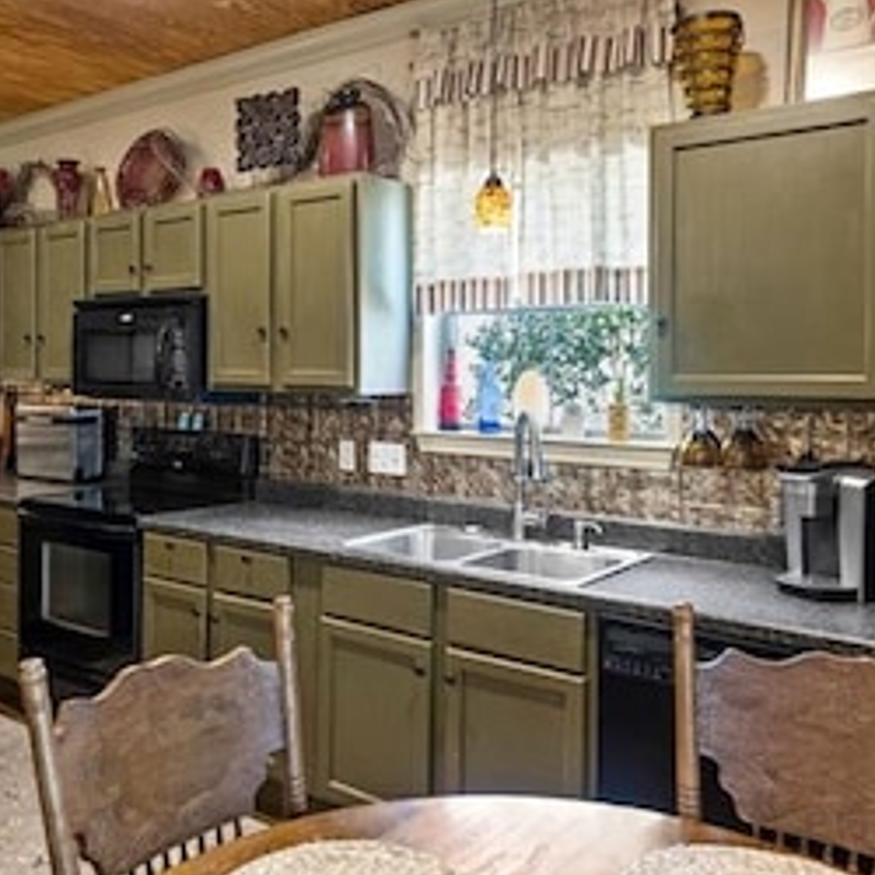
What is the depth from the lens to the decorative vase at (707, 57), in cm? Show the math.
Edge pixels: (710, 10), (703, 117)
Real span across the line of sight: about 28.9 cm
Apparent span = sqrt((710 - 703)^2 + (117 - 10)^2) = 107 px
Focal length: about 1010 px
Distance from the camera = focal length * real span / apparent span = 1010 * 28.9 / 107 = 272.8 cm
